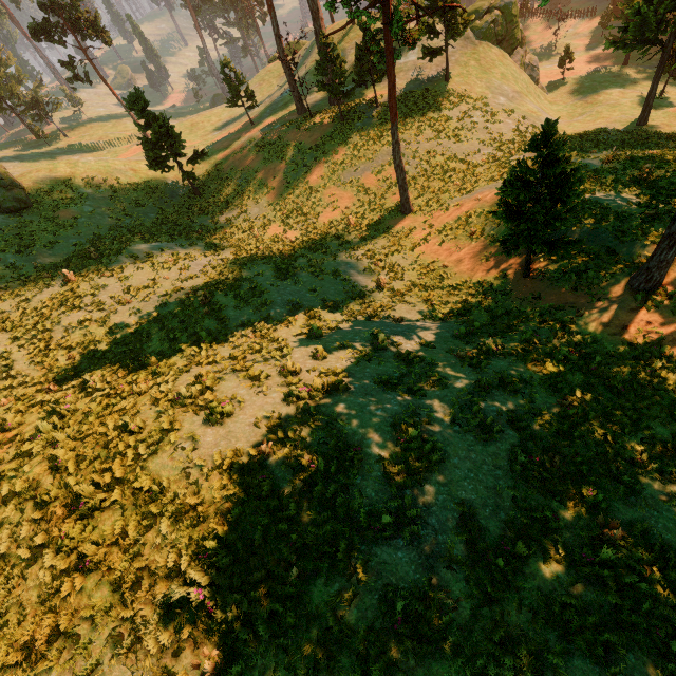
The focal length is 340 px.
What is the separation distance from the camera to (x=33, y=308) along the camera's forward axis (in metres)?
16.8

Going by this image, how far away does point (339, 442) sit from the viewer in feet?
24.8

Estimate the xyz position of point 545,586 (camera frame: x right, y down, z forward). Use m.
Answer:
(3.75, 4.49, 6.11)

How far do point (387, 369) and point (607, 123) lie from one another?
36513mm

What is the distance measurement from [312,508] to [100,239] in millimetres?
27741

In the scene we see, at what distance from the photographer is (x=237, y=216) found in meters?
28.9

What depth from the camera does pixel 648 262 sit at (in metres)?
11.5

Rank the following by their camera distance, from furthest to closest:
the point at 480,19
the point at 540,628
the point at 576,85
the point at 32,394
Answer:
the point at 576,85 > the point at 480,19 > the point at 32,394 > the point at 540,628

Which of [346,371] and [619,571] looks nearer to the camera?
[619,571]

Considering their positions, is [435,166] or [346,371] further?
[435,166]

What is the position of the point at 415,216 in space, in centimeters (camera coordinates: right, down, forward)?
(550, -864, 2394)

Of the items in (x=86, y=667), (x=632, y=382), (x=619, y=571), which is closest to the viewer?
(x=86, y=667)

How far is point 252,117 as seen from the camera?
4016 cm

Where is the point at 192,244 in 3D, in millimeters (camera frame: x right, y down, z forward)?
(-10507, -6763, 24453)

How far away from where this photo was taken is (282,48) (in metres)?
30.6

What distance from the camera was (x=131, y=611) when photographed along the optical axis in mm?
5441

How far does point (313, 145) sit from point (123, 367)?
25811mm

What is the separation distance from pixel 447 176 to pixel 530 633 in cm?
2636

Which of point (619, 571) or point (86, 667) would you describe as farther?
point (619, 571)

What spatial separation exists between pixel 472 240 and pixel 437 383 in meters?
12.0

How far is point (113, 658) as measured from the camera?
16.9 ft

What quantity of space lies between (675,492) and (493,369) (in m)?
4.78

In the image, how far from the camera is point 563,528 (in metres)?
6.93
